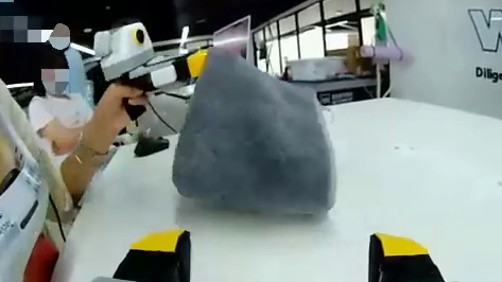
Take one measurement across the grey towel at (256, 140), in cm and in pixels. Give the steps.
True span ~ 16.1 cm
Endpoints: (185, 120), (333, 163)
Span in pixels = sqrt((333 - 185)**2 + (163 - 120)**2) = 154 px
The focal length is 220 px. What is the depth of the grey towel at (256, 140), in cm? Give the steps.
Distance = focal length * true span / span in pixels = 220 * 16.1 / 154 = 23.0 cm
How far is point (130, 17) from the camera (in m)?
3.671
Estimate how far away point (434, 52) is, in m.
1.954
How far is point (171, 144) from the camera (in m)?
0.563
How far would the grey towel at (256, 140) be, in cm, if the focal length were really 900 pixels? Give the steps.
Distance = focal length * true span / span in pixels = 900 * 16.1 / 154 = 94.1 cm
